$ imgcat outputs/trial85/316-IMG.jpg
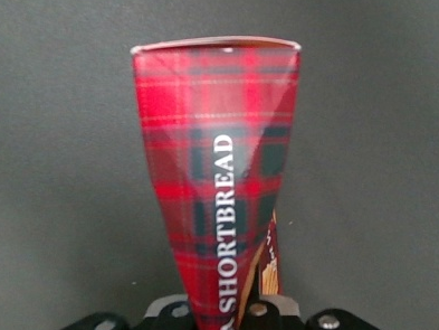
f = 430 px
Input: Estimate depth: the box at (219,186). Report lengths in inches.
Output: Approx. 4 inches
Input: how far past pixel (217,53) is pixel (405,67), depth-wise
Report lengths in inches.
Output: Approx. 5 inches
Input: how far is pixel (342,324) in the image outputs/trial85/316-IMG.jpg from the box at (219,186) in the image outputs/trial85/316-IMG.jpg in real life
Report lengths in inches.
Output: Approx. 2 inches
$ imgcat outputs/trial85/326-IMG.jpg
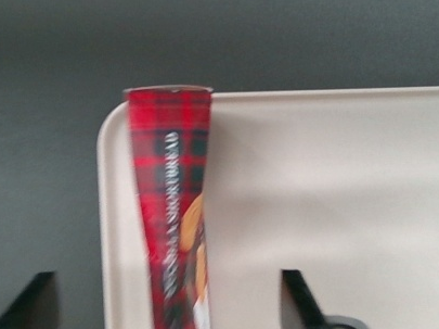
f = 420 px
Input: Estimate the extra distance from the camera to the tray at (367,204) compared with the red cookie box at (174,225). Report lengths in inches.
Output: Approx. 5 inches
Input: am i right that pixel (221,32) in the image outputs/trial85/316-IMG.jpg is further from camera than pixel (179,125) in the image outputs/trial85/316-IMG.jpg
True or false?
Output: True
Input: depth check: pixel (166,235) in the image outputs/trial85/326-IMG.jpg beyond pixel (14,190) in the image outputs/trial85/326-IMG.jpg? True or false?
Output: False
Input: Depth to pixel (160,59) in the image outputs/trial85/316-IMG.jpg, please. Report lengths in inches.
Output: Approx. 4 inches
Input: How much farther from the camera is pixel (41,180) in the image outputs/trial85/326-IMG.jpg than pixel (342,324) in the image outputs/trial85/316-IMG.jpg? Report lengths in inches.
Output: 7 inches
